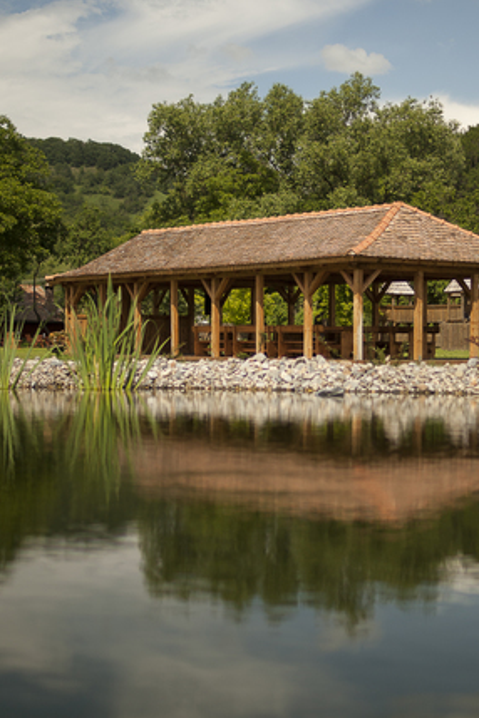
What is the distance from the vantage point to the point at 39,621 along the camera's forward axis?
4.62m

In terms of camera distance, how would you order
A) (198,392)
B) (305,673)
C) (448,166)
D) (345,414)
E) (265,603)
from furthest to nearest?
1. (448,166)
2. (198,392)
3. (345,414)
4. (265,603)
5. (305,673)

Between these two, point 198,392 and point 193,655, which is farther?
point 198,392

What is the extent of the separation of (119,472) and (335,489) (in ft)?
7.16

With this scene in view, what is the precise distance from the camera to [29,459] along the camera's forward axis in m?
10.8

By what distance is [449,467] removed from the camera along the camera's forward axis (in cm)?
985

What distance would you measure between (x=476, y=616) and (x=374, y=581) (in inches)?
29.1

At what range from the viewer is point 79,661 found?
405cm

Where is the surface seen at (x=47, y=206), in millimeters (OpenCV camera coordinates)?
(-8963, -7128, 51627)

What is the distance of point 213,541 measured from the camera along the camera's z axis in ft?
20.7

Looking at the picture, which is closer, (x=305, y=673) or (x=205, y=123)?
(x=305, y=673)

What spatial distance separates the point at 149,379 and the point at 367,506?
722 inches

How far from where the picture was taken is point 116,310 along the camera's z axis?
24.0m

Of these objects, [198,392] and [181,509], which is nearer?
[181,509]

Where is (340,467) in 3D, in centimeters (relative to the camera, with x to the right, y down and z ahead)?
(91, 98, 985)

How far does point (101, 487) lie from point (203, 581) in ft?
11.4

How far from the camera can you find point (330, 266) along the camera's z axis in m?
26.8

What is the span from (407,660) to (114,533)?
3001 mm

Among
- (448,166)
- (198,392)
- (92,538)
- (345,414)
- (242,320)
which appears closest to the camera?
(92,538)

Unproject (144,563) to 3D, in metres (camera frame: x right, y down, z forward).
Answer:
(-0.50, 1.08, 5.81)

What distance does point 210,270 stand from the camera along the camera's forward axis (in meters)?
29.7

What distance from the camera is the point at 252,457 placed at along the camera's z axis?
10.7 m

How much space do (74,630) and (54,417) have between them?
12.4 metres
